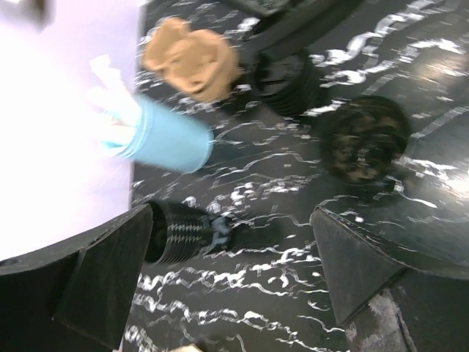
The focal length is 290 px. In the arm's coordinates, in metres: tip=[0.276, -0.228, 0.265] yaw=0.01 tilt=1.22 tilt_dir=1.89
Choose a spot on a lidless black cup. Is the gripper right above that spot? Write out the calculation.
Lidless black cup: pixel (186, 232)
Where the gripper would land: (368, 235)
Offset right in the picture ≈ -0.189 m
Offset up in the picture ≈ 0.003 m
Picture right, in the arm's axes = (cos(yaw), sin(yaw)) = (cos(0.01), sin(0.01)) = (1.000, 0.010)
Picture up, in the arm's axes = (-sin(yaw), cos(yaw)) = (-0.010, 1.000)
Move = offset right · picture right + offset up · picture up = -0.189 · (1.000, 0.010) + 0.003 · (-0.010, 1.000) = (-0.189, 0.001) m
Target = tip + move = (0.276, -0.228) + (-0.189, 0.001) = (0.087, -0.227) m
Distance to move = √((-0.189)² + 0.001²) = 0.189 m
Lined up (within 0.02 m)? 0.189 ≥ 0.02, so no
